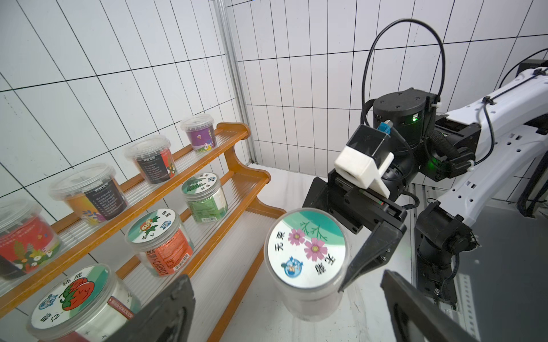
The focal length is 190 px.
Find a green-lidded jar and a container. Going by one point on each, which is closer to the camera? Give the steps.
Green-lidded jar: pixel (202, 189), depth ≈ 39.2 cm
Container: pixel (90, 191), depth ≈ 25.2 cm
Comparison: 25.2 < 39.2
Answer: container
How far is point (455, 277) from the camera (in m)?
0.443
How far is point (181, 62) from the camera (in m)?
0.635
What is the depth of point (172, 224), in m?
0.325
